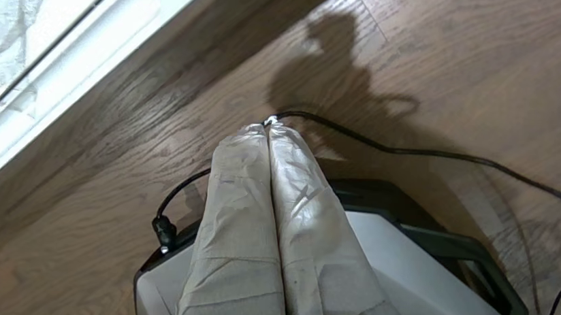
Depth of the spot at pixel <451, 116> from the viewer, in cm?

Close to 71.1 cm.

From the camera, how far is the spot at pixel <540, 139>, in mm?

It's about 711 mm away.

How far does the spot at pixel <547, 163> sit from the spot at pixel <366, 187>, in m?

It comes to 0.271 m.

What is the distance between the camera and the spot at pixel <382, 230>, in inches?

Roughly 23.3 in.

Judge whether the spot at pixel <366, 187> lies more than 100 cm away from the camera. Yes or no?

No.

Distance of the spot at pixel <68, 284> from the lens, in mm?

That's 876 mm.

